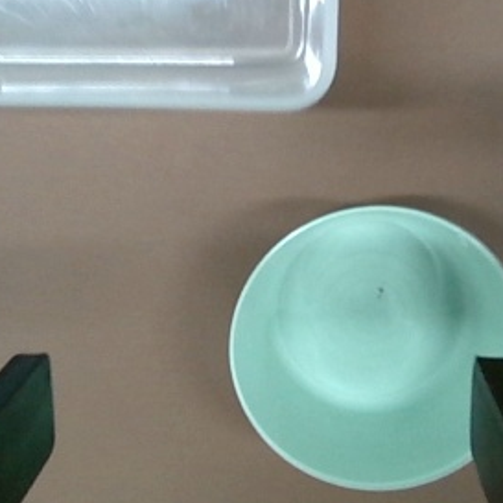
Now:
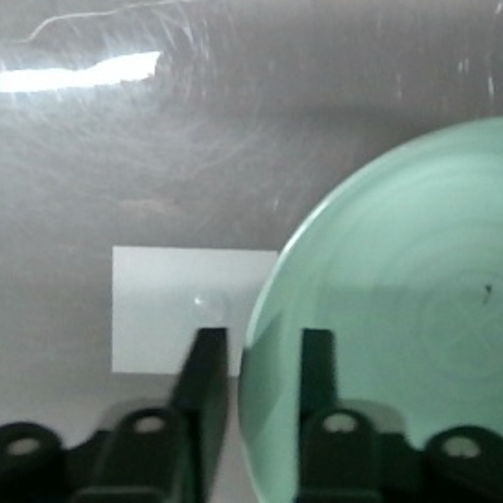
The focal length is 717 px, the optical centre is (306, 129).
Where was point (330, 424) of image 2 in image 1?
on the gripper
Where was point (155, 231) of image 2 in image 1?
out of view
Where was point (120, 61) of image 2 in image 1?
out of view
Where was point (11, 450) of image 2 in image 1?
on the gripper
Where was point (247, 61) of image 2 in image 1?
out of view
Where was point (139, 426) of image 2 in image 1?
on the gripper
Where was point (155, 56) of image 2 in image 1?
out of view
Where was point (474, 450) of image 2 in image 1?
on the gripper
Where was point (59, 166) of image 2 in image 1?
out of view
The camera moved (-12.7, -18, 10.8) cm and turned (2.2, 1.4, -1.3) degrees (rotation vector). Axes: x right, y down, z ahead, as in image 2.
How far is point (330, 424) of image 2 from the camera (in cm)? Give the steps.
Same point in image 1: it moves with the camera, so can't triangulate
Depth by eye ≈ 11.8 cm
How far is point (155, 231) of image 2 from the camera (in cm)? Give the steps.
Same point in image 1: out of view, so can't triangulate
Depth by eye ≈ 19.5 cm
